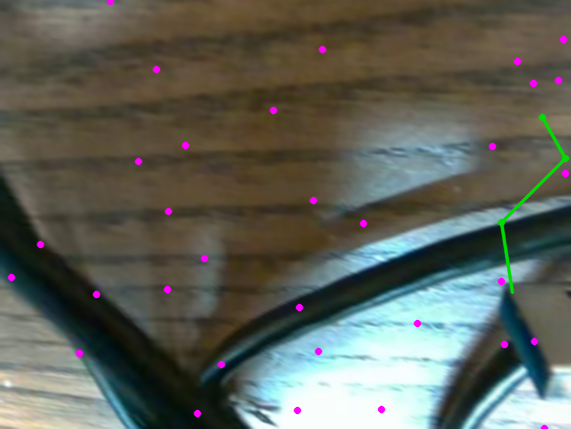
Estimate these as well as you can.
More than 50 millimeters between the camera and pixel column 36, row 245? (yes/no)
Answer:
yes
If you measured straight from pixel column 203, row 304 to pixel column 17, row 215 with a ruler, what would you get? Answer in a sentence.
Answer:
The vector from pixel column 203, row 304 to pixel column 17, row 215 has a length of 29 millimeters.
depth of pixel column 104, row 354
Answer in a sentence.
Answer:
As far as I can tell, pixel column 104, row 354 is 83 millimeters from the camera.
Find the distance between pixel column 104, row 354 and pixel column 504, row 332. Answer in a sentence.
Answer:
The real-world distance between pixel column 104, row 354 and pixel column 504, row 332 is approximately 59 millimeters.
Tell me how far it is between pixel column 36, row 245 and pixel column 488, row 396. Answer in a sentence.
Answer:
Pixel column 36, row 245 and pixel column 488, row 396 sit about 69 millimeters from each other.
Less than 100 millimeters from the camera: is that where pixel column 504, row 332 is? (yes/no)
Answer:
yes
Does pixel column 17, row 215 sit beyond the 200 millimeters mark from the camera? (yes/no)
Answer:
no
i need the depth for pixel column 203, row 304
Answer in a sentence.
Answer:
Relative to the camera, pixel column 203, row 304 sits at a depth of 78 millimeters.
